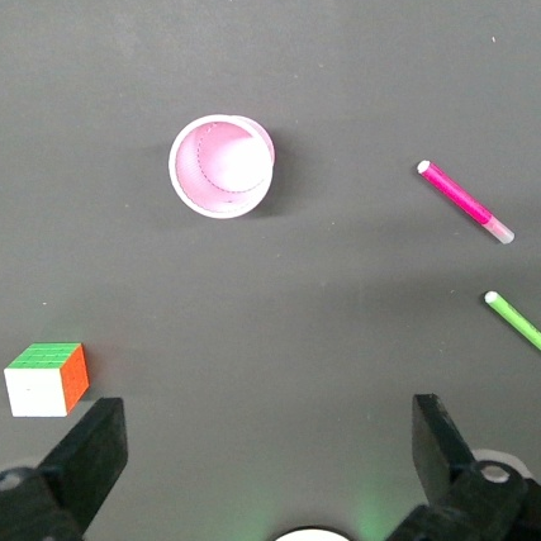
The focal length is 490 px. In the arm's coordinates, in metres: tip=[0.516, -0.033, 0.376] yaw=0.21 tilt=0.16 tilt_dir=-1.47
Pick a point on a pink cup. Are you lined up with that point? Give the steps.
Pink cup: pixel (223, 165)
Spot straight below the gripper: (297, 212)
Error right in the image: about -0.077 m
Error up in the image: about 0.053 m
Image right, in the arm's axes = (cos(yaw), sin(yaw)) = (cos(0.21), sin(0.21)) = (0.978, 0.208)
Image up, in the arm's axes = (-sin(yaw), cos(yaw)) = (-0.208, 0.978)
Move = error right * image right + error up * image up = -0.077 * (0.978, 0.208) + 0.053 * (-0.208, 0.978) = (-0.086, 0.036) m
New position = tip + move = (0.516, -0.033) + (-0.086, 0.036) = (0.430, 0.003) m
Length of the move = sqrt((-0.086)^2 + 0.036^2) = 0.093 m
Lined up (within 0.02 m)? 0.093 >= 0.02, so no
